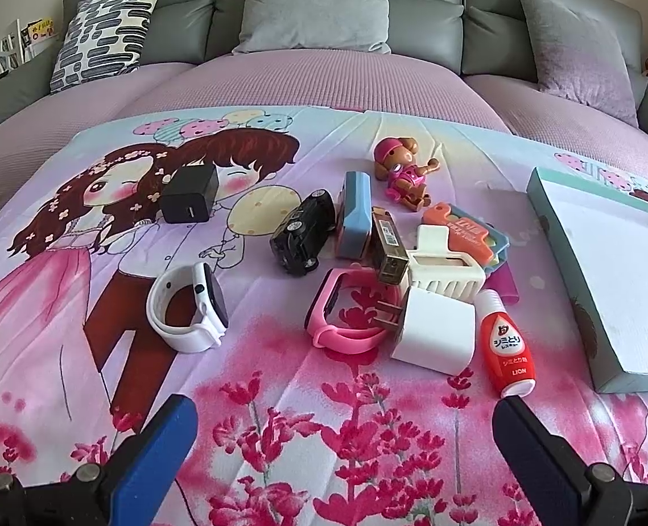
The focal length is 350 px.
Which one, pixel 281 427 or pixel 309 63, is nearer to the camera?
pixel 281 427

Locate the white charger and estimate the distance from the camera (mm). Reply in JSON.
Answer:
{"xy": [436, 331], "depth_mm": 176}

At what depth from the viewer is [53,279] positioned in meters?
0.226

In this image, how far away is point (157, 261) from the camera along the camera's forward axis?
0.245 meters

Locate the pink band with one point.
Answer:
(345,317)

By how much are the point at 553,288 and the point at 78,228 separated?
42.1cm

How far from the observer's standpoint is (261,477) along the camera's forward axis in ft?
0.457

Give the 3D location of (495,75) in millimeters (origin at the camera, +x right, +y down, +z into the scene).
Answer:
(496, -578, 848)

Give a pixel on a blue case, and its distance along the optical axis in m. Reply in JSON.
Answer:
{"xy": [356, 215], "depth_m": 0.229}

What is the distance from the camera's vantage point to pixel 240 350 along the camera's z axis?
0.635 ft

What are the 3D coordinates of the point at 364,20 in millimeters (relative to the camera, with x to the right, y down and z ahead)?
(95, -647, 758)

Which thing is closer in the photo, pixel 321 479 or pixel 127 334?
pixel 321 479

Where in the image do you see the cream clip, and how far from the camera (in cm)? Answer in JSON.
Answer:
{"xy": [444, 266], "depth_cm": 20.8}

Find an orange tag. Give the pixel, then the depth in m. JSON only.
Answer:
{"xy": [461, 232], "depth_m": 0.242}

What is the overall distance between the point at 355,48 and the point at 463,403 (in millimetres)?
878

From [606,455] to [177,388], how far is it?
25.6 centimetres

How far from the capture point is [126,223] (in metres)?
0.277

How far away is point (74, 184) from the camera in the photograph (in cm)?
32.4

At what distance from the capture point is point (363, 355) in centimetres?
19.3

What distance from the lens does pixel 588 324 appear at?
18.8cm

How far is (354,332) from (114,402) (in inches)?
5.76

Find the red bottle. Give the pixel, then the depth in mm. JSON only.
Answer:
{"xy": [507, 343], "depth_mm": 179}

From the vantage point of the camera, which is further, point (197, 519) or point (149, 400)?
point (149, 400)
